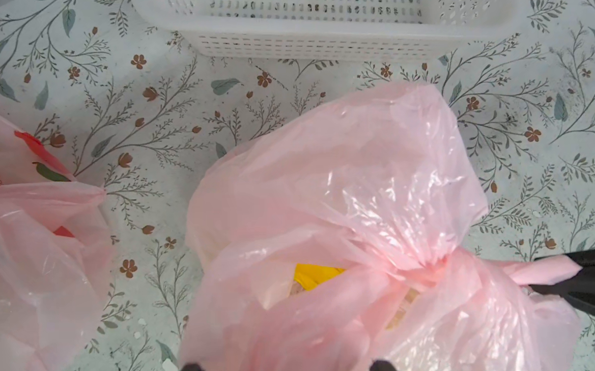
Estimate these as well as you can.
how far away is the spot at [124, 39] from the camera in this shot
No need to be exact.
38 centimetres
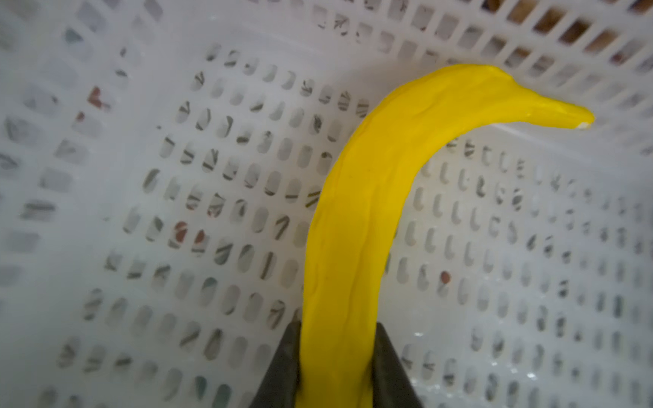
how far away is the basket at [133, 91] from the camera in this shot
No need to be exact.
11 centimetres
